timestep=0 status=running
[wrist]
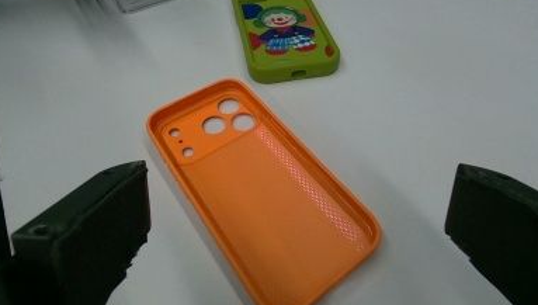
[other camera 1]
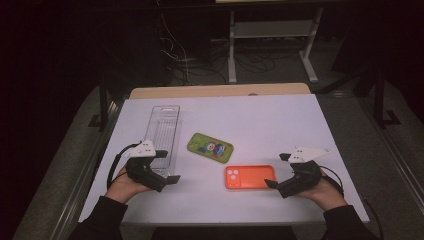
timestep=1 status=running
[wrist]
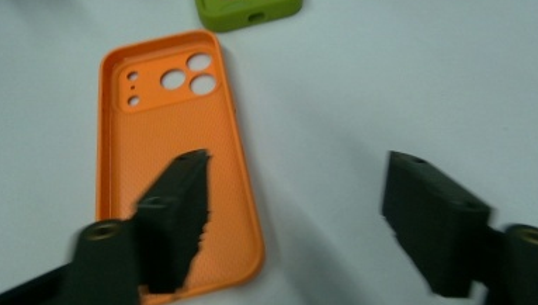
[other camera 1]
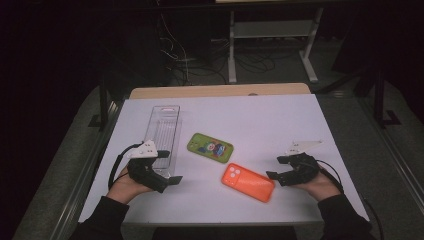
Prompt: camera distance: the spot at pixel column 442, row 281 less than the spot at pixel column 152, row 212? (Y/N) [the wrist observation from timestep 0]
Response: Y

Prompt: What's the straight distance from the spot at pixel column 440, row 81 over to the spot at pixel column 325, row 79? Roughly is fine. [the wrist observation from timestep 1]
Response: 7 cm

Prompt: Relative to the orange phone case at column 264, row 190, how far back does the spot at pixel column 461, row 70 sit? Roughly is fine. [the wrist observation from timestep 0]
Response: 6 cm

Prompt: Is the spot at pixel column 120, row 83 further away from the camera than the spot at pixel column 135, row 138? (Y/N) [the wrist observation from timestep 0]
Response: Y

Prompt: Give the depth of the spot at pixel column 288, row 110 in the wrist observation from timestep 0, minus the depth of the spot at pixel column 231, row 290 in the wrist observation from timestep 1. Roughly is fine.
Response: 9 cm

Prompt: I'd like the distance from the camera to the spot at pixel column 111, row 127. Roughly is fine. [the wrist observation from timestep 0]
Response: 22 cm

